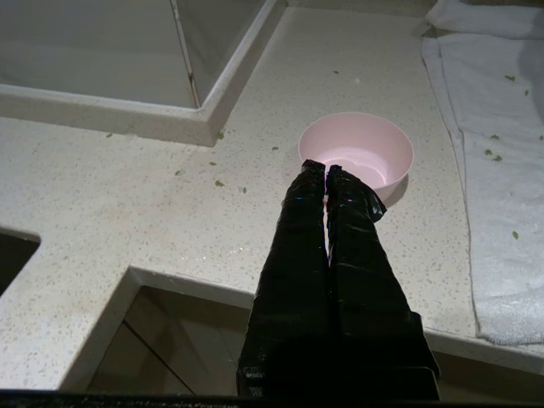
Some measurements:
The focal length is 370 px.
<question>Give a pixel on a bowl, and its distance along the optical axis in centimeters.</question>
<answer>356,150, 43 centimeters</answer>
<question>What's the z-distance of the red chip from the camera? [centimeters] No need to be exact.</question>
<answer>no red chip visible</answer>
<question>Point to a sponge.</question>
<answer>can't see any sponge</answer>
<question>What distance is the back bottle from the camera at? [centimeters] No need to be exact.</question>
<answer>not visible</answer>
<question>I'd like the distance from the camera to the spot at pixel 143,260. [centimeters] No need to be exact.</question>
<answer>36 centimeters</answer>
